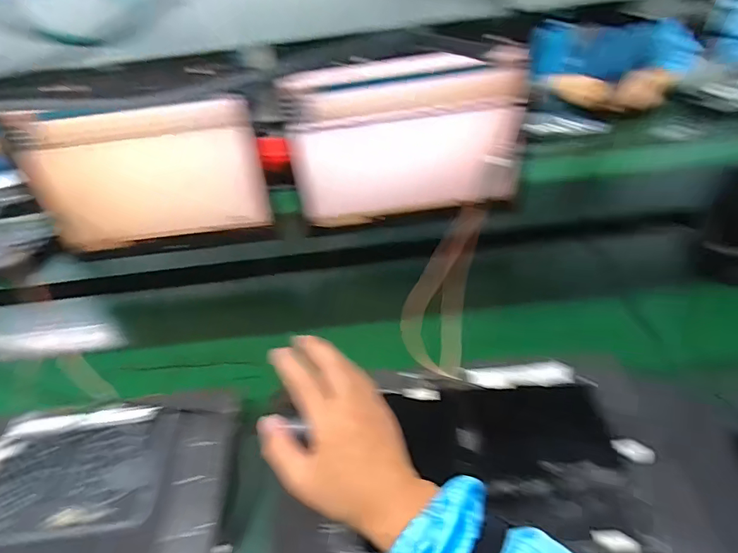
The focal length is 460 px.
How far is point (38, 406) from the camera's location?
1.817ft

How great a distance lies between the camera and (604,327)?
0.665 meters

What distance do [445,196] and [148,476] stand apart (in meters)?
0.575

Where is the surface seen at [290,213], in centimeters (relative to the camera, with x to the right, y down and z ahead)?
(-13.3, -10.8, 78.1)

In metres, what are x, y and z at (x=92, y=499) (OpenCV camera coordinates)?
(-0.279, 0.225, 0.460)

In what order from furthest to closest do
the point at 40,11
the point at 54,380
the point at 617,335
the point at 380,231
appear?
the point at 380,231, the point at 617,335, the point at 54,380, the point at 40,11

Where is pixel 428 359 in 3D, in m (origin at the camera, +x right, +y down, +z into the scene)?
(0.071, 0.100, 0.558)

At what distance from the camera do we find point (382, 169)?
0.730m

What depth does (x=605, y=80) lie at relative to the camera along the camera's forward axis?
117.8cm

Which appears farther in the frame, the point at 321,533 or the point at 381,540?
the point at 321,533

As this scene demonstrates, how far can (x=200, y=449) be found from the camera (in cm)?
49.5

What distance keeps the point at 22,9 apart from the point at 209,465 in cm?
42.6

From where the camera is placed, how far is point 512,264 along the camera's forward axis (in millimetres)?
794

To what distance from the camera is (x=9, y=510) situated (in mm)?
457

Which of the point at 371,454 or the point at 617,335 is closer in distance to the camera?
the point at 371,454

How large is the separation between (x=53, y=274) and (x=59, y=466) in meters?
0.537

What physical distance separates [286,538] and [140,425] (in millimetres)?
223

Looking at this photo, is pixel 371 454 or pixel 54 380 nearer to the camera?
pixel 371 454

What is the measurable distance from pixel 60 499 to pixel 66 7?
450 mm

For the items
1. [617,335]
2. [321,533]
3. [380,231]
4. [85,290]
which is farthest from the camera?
[85,290]

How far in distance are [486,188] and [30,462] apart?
708mm

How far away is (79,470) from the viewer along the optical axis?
1.585 feet

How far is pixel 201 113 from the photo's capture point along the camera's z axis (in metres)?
0.668
